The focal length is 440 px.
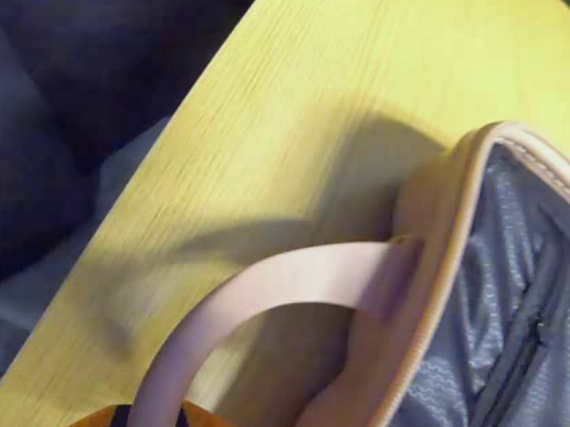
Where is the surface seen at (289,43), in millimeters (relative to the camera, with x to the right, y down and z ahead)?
(7, -105, 222)

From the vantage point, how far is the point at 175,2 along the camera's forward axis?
0.429 meters

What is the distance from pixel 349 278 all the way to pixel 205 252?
0.065 m

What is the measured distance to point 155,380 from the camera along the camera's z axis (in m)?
0.113

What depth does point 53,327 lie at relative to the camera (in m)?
0.145

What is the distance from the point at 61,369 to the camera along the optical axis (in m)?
0.142

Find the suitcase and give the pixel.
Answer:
[503, 358]

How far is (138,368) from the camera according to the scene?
15.3cm

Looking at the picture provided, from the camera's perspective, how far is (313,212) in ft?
0.650

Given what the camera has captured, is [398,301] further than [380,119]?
No

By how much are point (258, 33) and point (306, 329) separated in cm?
17.2

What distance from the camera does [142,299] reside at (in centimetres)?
16.1

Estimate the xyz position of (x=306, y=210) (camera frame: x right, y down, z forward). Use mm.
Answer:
(10, -1, 197)

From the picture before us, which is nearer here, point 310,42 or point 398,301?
point 398,301

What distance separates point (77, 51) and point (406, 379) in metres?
0.421

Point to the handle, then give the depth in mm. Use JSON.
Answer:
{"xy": [233, 311], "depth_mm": 125}

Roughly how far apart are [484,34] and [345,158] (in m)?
0.210

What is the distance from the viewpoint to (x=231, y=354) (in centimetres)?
16.8
